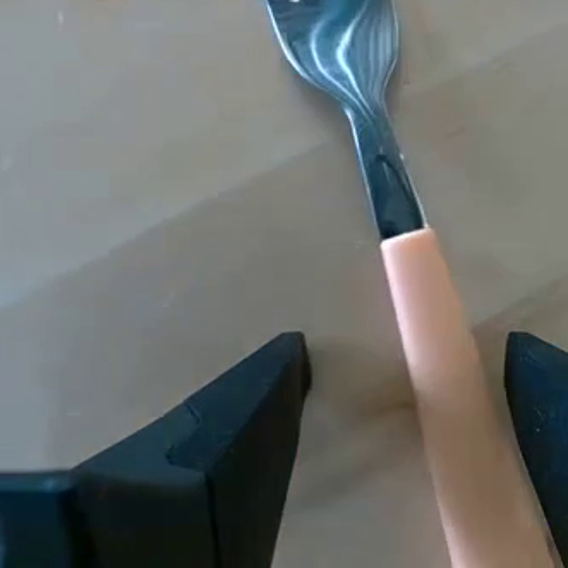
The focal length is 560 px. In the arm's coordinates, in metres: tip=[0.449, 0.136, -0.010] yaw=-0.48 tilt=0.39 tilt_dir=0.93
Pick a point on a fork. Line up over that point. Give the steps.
Fork: pixel (392, 225)
Where the gripper would land: (410, 361)
Offset right in the picture ~ -0.004 m
Offset up in the picture ~ 0.026 m
Picture right, in the arm's axes = (cos(yaw), sin(yaw)) = (cos(-0.48), sin(-0.48)) = (0.887, -0.462)
Picture up, in the arm's axes = (-sin(yaw), cos(yaw)) = (0.462, 0.887)
Move = offset right * picture right + offset up * picture up = -0.004 * (0.887, -0.462) + 0.026 * (0.462, 0.887) = (0.008, 0.025) m
New position = tip + move = (0.449, 0.136) + (0.008, 0.025) = (0.457, 0.161) m
Length of the move = sqrt(0.008**2 + 0.025**2) = 0.026 m
Lined up already (within 0.02 m)? 0.026 >= 0.02, so no
